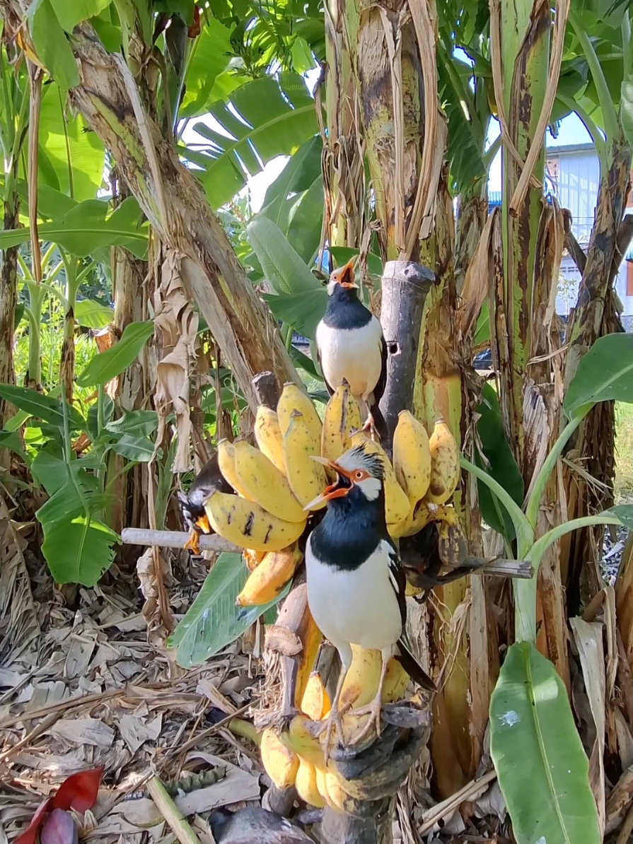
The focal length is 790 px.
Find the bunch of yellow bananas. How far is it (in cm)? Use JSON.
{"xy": [304, 480], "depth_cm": 69.3}
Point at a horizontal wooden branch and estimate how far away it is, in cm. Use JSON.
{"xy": [222, 544], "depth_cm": 76.4}
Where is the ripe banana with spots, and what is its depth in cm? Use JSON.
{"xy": [250, 523], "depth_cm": 68.3}
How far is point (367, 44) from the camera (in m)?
0.90
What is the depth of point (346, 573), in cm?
65.6
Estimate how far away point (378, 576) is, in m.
0.67
